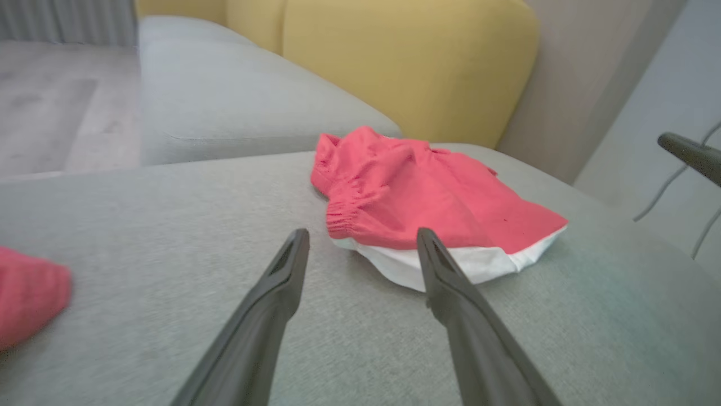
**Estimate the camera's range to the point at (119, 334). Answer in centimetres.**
Somewhere near 13.4 cm.

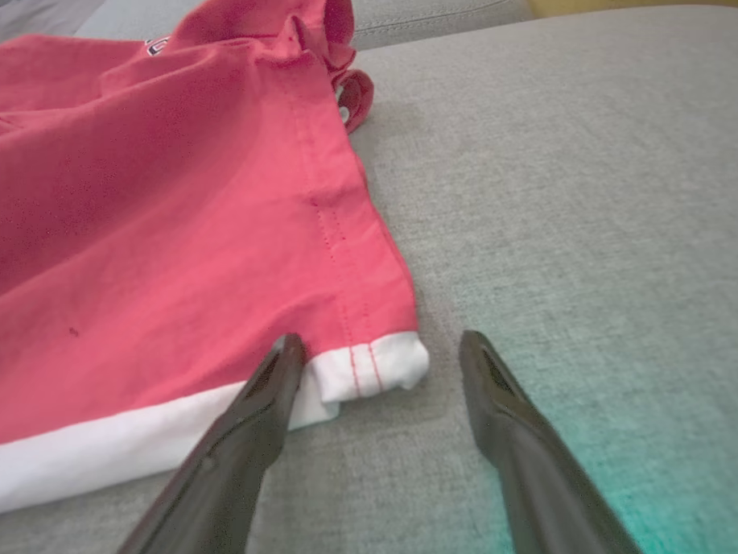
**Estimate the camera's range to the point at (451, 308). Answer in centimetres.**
Somewhere near 11.0 cm.

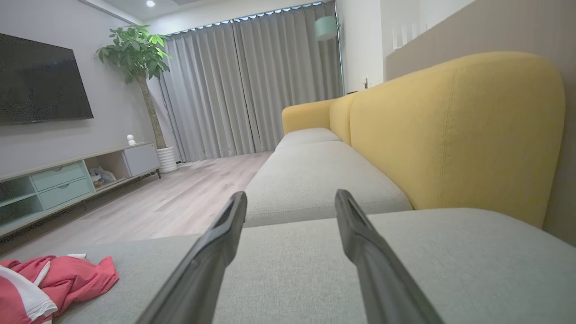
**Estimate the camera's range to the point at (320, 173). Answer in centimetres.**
Somewhere near 81.6 cm.

